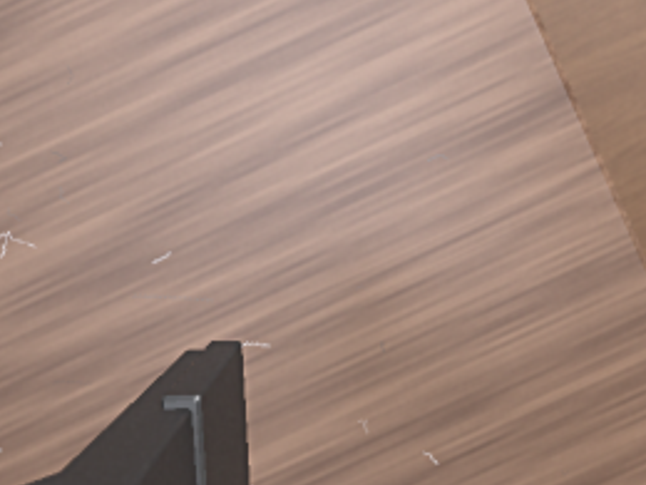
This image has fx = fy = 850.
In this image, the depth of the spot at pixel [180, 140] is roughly 24 cm.
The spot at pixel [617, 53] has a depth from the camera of 104 cm.
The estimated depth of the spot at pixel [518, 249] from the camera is 23 cm.
